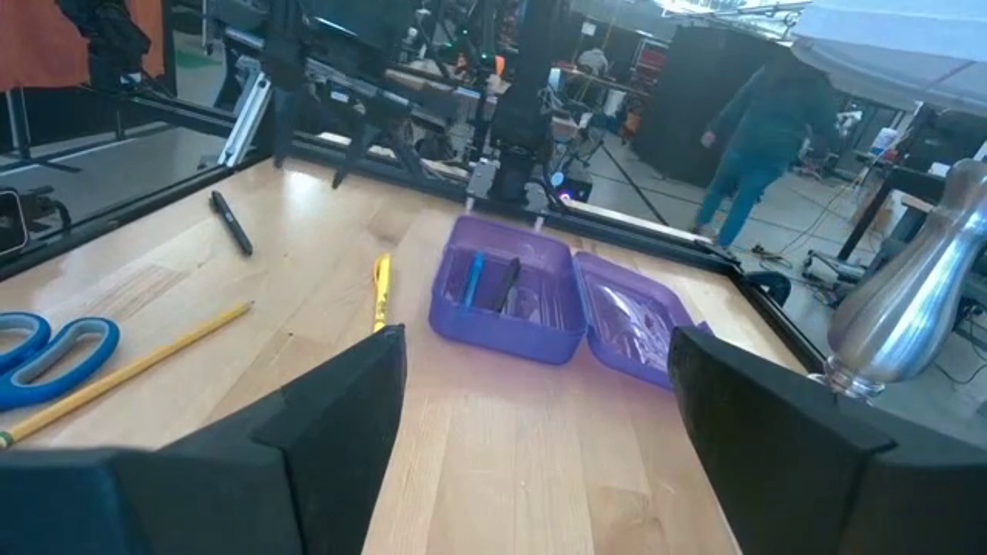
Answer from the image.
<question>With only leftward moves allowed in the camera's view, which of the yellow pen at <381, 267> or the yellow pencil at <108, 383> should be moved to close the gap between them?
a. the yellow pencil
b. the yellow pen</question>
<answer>b</answer>
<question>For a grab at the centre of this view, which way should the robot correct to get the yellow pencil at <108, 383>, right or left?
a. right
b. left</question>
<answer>b</answer>
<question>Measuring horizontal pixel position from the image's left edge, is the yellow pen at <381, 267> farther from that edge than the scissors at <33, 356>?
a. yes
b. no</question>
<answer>a</answer>
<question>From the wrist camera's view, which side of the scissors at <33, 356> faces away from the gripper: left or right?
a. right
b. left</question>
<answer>b</answer>
